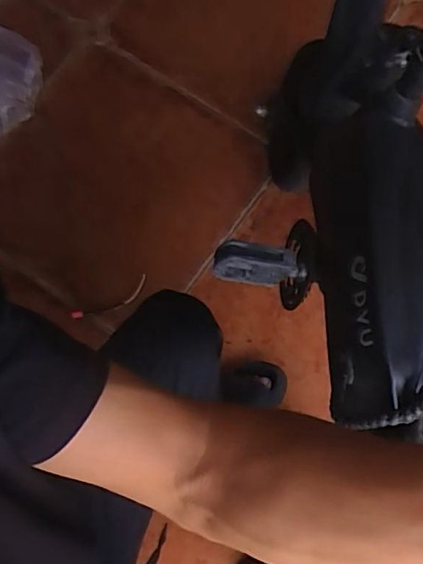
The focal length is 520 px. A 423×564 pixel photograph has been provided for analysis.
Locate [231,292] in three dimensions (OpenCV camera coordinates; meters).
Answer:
(0.038, 0.026, 0.992)

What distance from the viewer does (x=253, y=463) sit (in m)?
0.269

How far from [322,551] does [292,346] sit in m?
0.745

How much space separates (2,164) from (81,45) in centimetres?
29.2

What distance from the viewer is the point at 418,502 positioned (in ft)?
0.708

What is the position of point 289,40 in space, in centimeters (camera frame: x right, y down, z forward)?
(16.4, -49.0, 116.8)

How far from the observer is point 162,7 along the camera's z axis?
48.84 inches

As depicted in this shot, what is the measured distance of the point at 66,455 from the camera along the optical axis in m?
0.270

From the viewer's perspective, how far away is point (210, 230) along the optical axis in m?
1.053

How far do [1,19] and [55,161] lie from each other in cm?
32.5

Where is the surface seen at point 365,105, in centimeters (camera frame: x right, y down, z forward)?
(20.1, -22.5, 71.8)

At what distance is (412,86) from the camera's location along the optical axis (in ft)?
2.033

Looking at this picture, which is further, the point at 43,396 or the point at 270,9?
the point at 270,9

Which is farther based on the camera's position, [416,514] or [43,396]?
[43,396]

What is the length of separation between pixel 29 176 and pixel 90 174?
0.123m

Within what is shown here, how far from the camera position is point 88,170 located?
3.586ft

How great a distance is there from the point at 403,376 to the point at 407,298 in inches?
3.23

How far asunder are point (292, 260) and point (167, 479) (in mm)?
372

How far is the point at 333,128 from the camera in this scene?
0.788m

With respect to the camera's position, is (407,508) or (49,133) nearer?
(407,508)

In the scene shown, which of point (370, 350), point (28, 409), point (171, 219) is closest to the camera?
point (28, 409)

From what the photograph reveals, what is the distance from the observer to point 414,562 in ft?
0.711

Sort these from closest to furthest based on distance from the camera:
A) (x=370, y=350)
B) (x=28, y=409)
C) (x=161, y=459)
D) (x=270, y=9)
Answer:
(x=28, y=409) < (x=161, y=459) < (x=370, y=350) < (x=270, y=9)
